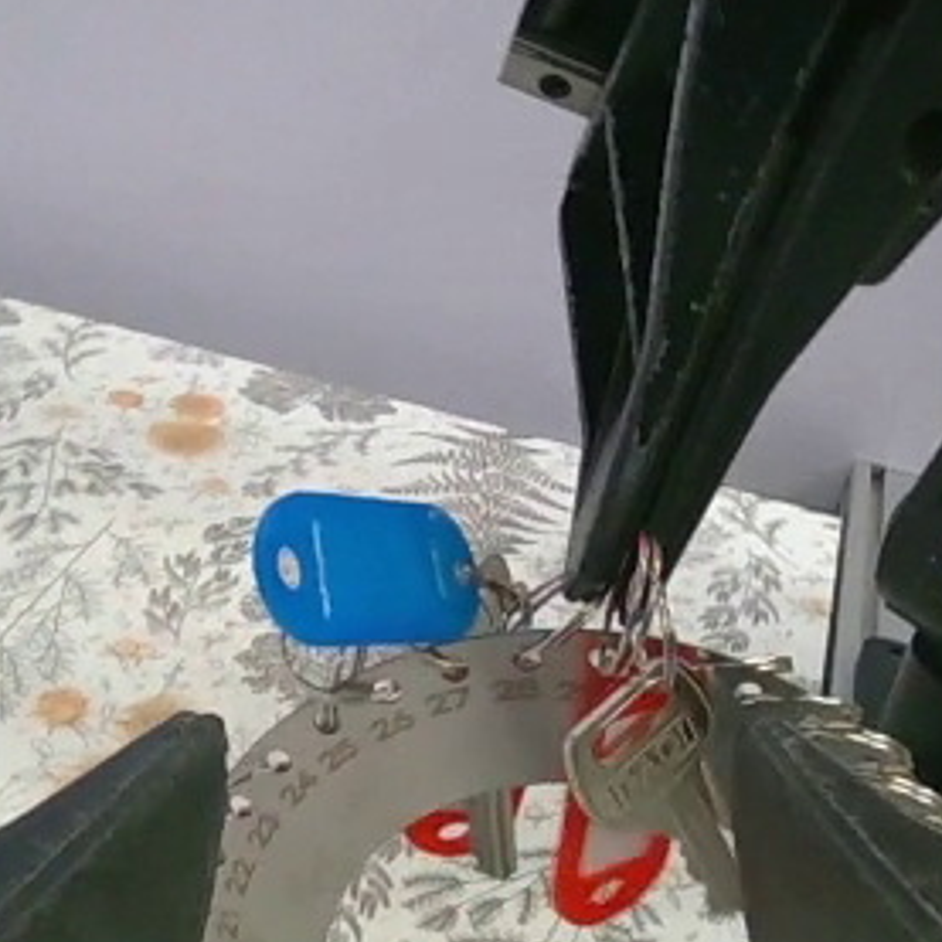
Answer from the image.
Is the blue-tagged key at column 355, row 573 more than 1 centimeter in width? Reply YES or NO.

YES

